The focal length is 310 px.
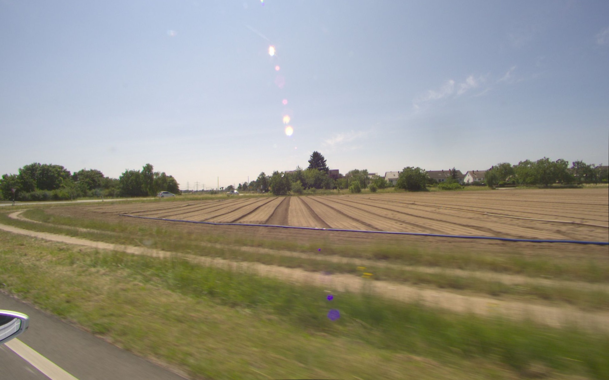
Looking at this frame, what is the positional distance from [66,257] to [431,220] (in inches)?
625

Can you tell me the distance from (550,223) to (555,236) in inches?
225

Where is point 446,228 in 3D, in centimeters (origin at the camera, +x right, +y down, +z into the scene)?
(591, 131, 1300)

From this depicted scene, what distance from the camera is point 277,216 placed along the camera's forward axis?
22.0 m

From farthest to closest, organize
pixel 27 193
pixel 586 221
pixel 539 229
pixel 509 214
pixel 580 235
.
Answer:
1. pixel 27 193
2. pixel 509 214
3. pixel 586 221
4. pixel 539 229
5. pixel 580 235

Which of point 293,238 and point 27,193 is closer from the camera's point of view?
point 293,238

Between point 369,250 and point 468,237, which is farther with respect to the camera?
point 468,237

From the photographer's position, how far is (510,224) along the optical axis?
14.1 metres

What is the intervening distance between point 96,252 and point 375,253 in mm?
7705

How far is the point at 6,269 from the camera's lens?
6.63 metres

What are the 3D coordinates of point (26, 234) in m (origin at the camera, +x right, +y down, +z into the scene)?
(-11.82, 1.59, 13.22)

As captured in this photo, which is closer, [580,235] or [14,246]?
[14,246]

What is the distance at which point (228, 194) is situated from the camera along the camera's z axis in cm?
7995

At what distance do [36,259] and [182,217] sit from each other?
1435cm

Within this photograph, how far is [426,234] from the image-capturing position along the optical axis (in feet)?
37.6

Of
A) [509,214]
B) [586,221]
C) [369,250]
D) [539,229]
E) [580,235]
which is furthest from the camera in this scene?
[509,214]

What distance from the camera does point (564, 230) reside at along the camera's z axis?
11.5 m

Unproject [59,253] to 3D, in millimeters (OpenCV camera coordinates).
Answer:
(-6786, 1540, 8624)

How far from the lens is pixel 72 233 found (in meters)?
13.0

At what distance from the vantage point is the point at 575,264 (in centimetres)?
590

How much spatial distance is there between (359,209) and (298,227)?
1347cm

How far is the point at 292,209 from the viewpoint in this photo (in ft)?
92.3

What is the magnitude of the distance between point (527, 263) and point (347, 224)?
9078 mm
